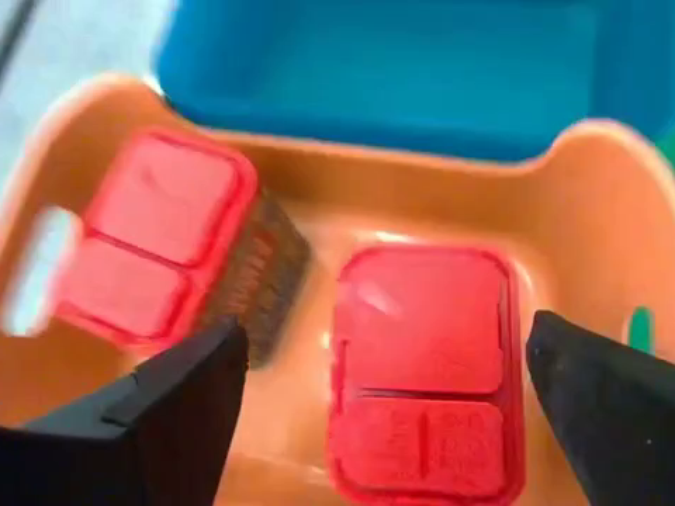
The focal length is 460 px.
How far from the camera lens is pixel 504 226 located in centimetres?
18.1

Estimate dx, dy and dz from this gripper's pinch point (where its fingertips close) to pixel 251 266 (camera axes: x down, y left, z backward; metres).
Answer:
(-0.016, 0.039, -0.036)

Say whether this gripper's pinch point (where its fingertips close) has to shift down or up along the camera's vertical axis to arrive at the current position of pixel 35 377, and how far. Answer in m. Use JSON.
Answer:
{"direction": "down", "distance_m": 0.024}

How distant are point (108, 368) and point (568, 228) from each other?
189 mm

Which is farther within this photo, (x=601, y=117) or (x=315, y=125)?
(x=601, y=117)

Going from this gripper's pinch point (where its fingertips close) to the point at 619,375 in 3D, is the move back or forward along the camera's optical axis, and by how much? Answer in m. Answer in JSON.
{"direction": "back", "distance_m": 0.036}

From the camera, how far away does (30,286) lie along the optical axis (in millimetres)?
217

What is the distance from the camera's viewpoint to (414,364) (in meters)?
0.104

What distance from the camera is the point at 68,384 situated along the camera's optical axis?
17.2 cm

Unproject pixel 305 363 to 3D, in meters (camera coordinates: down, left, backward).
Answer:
(0.046, 0.013, -0.188)

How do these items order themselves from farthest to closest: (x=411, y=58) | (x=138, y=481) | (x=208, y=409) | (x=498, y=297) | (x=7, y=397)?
(x=411, y=58)
(x=7, y=397)
(x=498, y=297)
(x=208, y=409)
(x=138, y=481)

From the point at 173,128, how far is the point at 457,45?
0.138 metres

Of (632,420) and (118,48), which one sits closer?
(632,420)

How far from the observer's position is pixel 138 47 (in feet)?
0.800

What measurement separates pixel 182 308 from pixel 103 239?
0.098ft

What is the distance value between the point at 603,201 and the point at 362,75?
129 millimetres

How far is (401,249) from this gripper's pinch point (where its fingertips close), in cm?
2.2

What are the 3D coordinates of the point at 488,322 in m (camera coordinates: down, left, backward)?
(0.016, -0.035, -0.105)

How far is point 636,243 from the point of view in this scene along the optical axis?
0.127m

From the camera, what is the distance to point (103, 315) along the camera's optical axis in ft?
0.390

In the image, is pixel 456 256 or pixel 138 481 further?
pixel 456 256

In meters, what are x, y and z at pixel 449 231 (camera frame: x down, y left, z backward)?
(-0.009, -0.047, -0.192)

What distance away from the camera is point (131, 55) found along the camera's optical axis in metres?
0.244

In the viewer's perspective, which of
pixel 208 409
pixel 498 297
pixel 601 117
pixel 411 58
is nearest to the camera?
pixel 208 409

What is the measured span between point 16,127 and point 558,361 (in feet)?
0.918

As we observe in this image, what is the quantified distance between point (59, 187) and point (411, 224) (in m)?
0.134

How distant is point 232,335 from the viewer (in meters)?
0.092
